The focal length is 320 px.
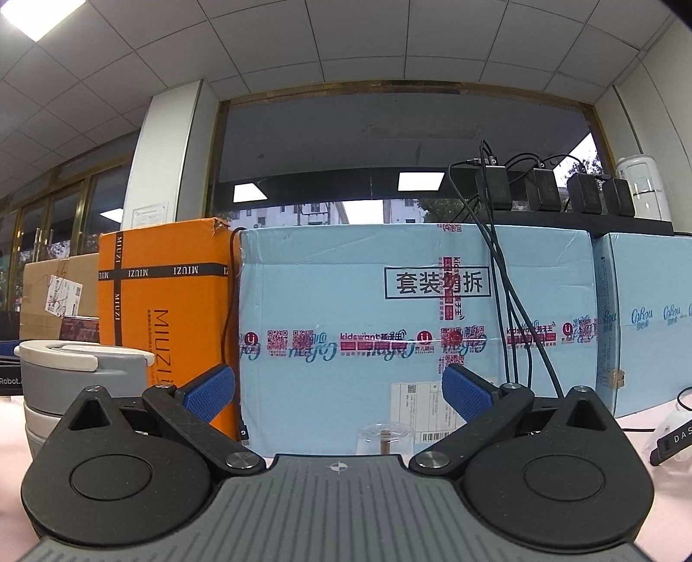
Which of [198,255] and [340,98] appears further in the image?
[340,98]

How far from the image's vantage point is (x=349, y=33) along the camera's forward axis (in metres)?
1.69

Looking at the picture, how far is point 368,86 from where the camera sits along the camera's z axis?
7.455 ft

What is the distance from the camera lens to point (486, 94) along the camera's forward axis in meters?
2.18

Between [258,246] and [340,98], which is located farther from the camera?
[340,98]

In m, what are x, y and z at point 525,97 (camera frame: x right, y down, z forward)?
(1.657, -1.683, 2.101)

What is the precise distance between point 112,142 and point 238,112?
148.9cm

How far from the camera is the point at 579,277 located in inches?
14.25

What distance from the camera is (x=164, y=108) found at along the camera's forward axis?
2025mm

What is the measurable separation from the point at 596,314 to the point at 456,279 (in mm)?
232

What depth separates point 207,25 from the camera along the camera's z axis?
57.28 inches

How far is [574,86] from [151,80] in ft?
11.69

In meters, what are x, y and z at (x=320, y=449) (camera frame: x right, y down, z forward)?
(-0.019, 0.197, 0.364)

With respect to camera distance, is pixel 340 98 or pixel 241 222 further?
pixel 241 222

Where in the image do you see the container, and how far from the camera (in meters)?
(78, 372), 0.115 meters

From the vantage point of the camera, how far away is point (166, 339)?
37.3 cm

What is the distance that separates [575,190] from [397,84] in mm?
2402

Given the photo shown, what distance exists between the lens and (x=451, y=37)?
163.7 cm
